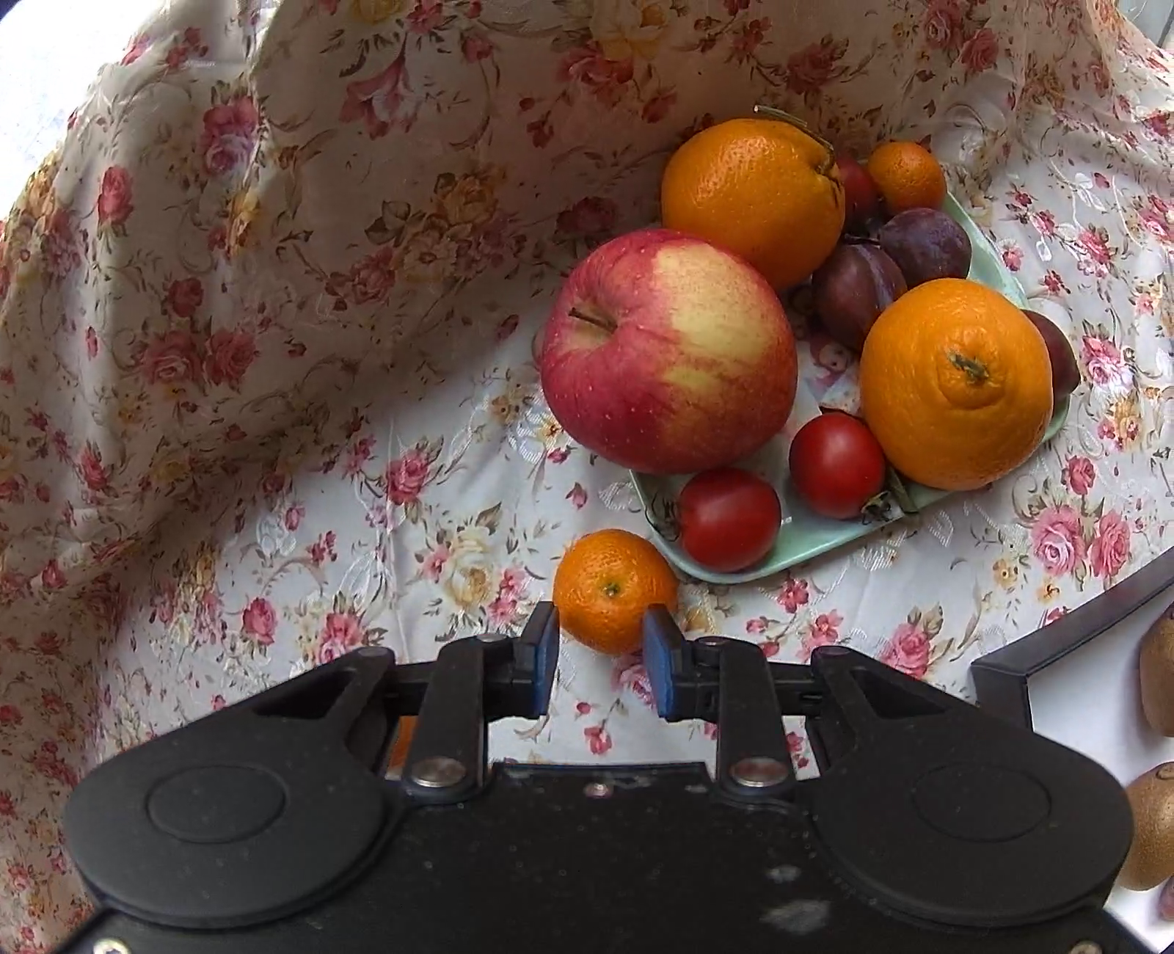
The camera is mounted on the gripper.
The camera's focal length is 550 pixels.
A caption banner slides in from one edge of the photo. From which edge, top or bottom, must it come to cover the red cherry tomato located at (727, 511) before the apple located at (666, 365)?
[A] top
[B] bottom
B

If something struck the green tray located at (808, 534) on its right as seen in the photo, would the green tray located at (808, 534) move toward the edge or the middle of the frame?
[A] the edge
[B] the middle
B

Does the green tray located at (808, 534) appear somewhere other than left of the photo's centre?
[A] yes
[B] no
A

